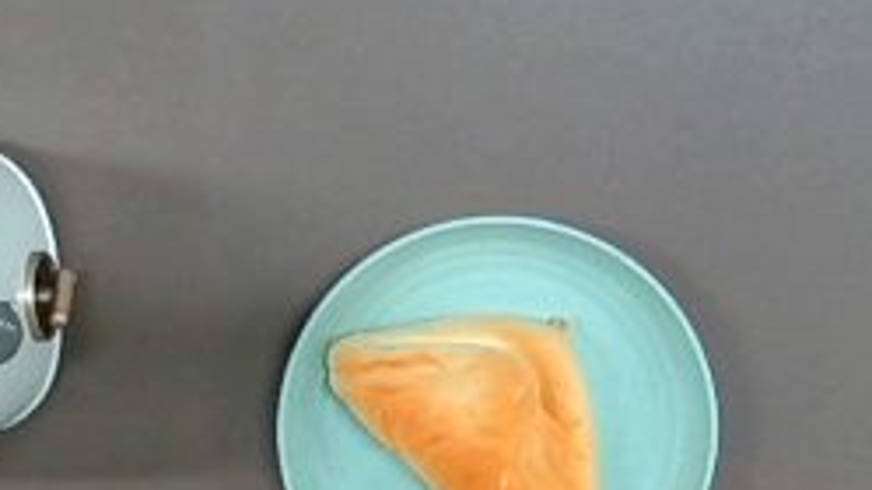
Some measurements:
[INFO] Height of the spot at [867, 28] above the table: 0.0 inches
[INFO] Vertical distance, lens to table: 24.2 inches
